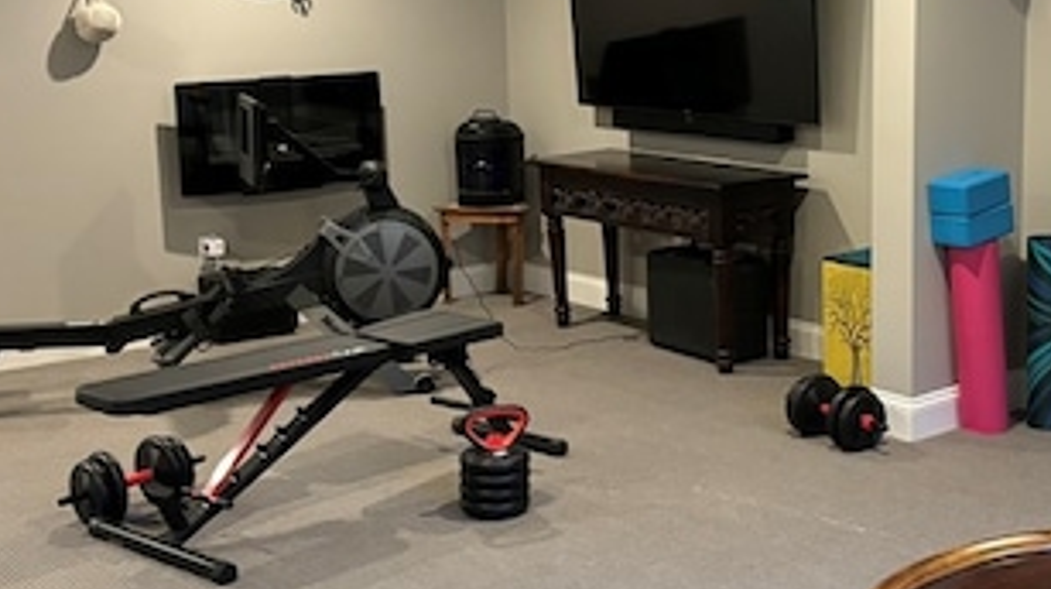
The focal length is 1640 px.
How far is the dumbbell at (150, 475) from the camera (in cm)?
457.4
